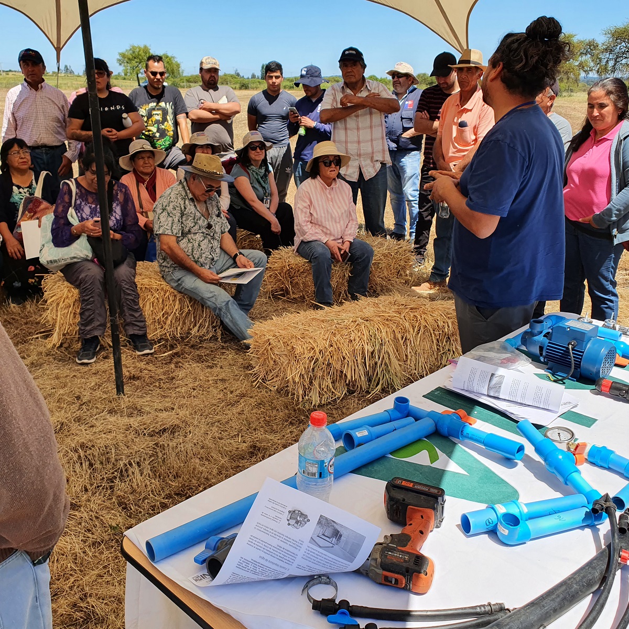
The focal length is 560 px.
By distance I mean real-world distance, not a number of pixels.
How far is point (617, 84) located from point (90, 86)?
2.86 meters

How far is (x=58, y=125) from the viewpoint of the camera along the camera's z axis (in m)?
5.37

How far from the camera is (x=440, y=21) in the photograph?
419 cm

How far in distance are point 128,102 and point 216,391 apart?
3185 mm

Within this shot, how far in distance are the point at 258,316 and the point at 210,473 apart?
2.03m

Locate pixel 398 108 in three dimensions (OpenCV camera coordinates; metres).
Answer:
(0.76, -1.89, 5.14)

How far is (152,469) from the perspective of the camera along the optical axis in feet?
8.76

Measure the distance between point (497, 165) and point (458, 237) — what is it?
0.38 metres

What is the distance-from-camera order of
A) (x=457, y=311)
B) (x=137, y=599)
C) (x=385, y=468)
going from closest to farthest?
(x=137, y=599)
(x=385, y=468)
(x=457, y=311)

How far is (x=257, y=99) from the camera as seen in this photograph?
6250mm

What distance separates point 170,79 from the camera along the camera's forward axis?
133ft

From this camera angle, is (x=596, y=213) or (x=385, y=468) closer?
(x=385, y=468)

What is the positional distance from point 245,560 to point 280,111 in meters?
5.79

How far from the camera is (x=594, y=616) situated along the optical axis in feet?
3.42

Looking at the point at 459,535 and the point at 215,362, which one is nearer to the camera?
the point at 459,535

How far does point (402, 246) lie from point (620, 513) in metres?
3.93

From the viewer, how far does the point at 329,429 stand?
1605 mm

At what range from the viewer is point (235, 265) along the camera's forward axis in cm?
421

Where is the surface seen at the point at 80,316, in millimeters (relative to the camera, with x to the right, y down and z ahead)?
(-1572, 12, 3783)

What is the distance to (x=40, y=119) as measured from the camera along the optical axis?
5.22m

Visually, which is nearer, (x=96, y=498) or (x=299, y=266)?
(x=96, y=498)

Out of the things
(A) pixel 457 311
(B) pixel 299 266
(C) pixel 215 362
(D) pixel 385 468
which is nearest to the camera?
(D) pixel 385 468

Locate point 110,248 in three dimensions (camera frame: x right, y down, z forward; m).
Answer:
(-1.11, -0.36, 3.06)
